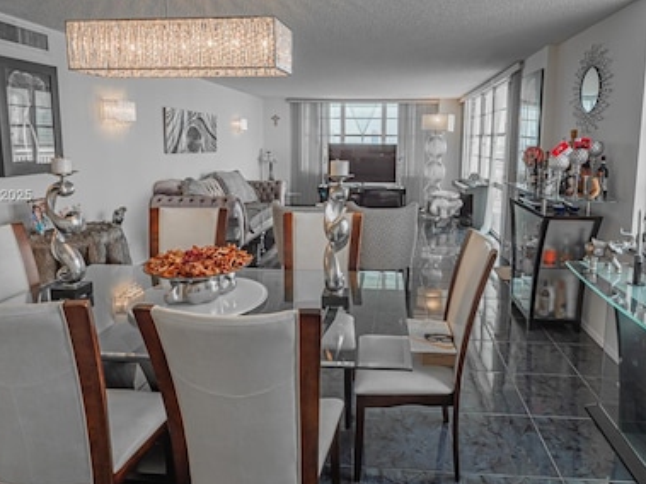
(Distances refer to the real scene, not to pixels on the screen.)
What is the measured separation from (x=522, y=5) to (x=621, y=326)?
6.83 ft

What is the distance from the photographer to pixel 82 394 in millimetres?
1468

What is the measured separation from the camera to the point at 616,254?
2683mm

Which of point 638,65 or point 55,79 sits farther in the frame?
point 55,79

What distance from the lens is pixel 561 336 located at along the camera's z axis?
11.6ft

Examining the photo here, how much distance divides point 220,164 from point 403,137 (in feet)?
13.1

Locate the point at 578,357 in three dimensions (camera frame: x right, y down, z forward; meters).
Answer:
(1.78, 0.78, 3.22)

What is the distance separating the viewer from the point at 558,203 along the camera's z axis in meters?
3.52

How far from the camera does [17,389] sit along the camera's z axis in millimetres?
1473

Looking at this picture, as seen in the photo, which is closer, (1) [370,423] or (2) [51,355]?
(2) [51,355]

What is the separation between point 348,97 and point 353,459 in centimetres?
806

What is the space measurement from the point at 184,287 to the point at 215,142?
5.73 m

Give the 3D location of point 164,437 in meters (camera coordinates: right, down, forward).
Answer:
(-0.60, 0.75, 1.98)

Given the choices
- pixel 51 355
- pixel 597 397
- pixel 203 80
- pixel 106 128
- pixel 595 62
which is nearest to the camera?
pixel 51 355

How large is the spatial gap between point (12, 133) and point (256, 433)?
131 inches

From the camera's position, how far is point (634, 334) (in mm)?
2155

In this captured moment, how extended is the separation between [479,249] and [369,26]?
92.3 inches

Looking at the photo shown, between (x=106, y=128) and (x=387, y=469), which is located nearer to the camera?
(x=387, y=469)

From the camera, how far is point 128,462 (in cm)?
169

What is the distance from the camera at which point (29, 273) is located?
2.67 metres

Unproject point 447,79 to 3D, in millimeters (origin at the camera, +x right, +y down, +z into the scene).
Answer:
(1817, -2369, 6486)

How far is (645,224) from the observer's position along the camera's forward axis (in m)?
2.65

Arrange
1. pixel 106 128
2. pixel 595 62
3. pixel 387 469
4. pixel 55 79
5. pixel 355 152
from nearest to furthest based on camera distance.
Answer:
pixel 387 469
pixel 595 62
pixel 55 79
pixel 106 128
pixel 355 152
